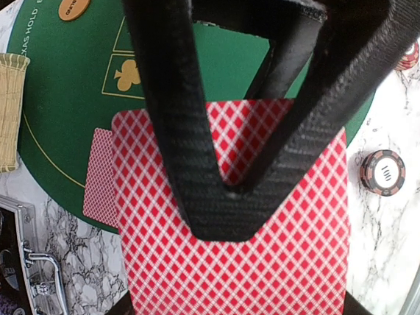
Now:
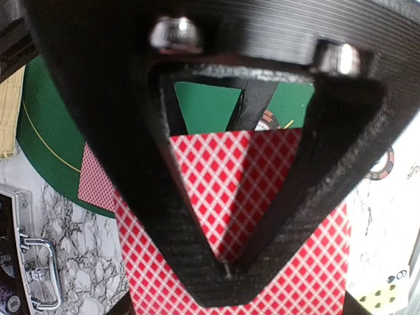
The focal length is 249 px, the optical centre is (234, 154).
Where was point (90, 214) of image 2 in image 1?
[95, 230]
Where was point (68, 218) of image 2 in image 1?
[73, 233]
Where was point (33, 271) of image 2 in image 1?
[38, 286]
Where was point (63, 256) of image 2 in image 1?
[69, 270]
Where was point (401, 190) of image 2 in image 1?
[410, 203]
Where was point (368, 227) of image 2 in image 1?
[377, 241]
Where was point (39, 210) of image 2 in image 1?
[43, 224]
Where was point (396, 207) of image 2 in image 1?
[405, 220]
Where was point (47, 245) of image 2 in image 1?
[52, 259]
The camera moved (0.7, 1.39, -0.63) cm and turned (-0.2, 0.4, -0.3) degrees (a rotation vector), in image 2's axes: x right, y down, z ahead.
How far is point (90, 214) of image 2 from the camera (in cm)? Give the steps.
Same point in image 1: (95, 230)
Lens distortion: too large to triangulate
Depth ≈ 23.0 cm
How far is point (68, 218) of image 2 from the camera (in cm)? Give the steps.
Same point in image 1: (73, 233)
Lens distortion: too large to triangulate
Depth ≈ 23.2 cm
